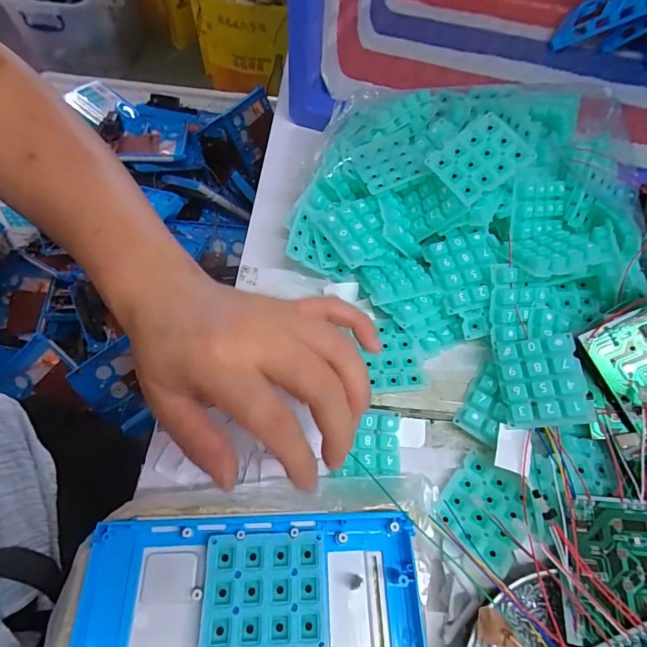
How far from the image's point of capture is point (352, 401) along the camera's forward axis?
204 millimetres

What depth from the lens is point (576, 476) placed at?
0.25 meters

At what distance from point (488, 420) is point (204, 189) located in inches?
25.47

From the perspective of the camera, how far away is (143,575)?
0.21 m

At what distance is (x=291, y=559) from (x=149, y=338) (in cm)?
13.5

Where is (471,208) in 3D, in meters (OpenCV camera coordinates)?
(0.108, -0.084, 0.297)

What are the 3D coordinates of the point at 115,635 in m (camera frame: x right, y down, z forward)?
(-0.102, 0.153, 0.200)

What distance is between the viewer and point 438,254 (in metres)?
0.31

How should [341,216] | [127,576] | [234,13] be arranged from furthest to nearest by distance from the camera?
[234,13]
[341,216]
[127,576]

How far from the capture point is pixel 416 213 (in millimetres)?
323

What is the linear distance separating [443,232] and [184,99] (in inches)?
33.10

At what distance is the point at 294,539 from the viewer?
0.21 m

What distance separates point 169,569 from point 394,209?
27.7 centimetres

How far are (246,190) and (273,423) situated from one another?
0.68 metres

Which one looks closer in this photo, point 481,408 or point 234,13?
point 481,408

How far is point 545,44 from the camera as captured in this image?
57.6cm

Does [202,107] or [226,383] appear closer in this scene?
[226,383]

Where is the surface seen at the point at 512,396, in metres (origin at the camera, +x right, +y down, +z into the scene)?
(0.124, 0.048, 0.268)

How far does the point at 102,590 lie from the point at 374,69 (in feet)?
1.95

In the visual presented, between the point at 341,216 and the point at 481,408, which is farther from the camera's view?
the point at 341,216

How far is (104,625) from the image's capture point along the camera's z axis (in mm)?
202

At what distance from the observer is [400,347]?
30.1 cm

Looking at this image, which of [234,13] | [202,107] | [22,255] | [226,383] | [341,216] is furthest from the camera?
[234,13]
